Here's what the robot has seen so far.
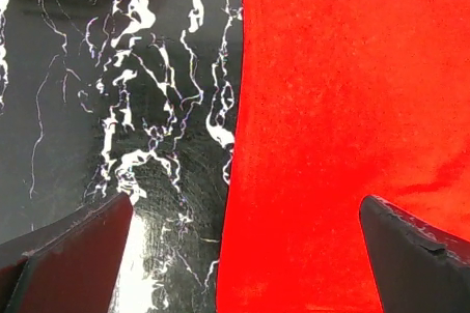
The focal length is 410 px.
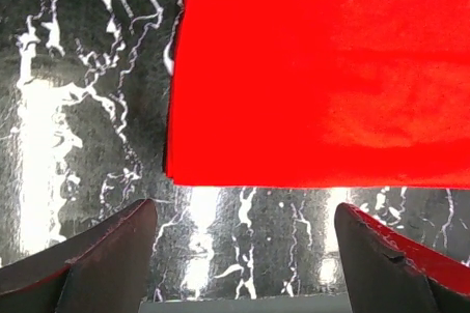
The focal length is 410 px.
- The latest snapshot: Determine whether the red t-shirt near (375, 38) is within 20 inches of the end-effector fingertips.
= Yes.
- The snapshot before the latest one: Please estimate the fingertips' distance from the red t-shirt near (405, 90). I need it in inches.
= 11.8
